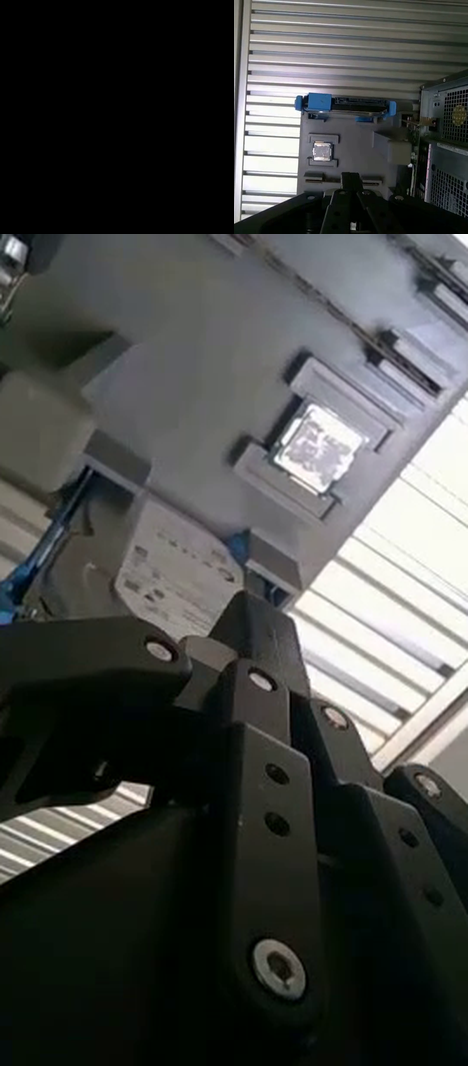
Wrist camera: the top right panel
Q: the depth at the holder at pixel 334,163? Reply in plain English.
A: Around 35.9 cm.
Q: depth of the spot at pixel 407,23
Reply in plain English.
A: About 38.7 cm from the camera.
Q: How far does the spot at pixel 241,125 lie from the point of view of this shot? Reply in plain English.
A: The depth is 36.0 cm.
Q: Say how far the spot at pixel 385,12 is from the holder at pixel 334,163. Reply in plain English.
A: approx 30.9 cm
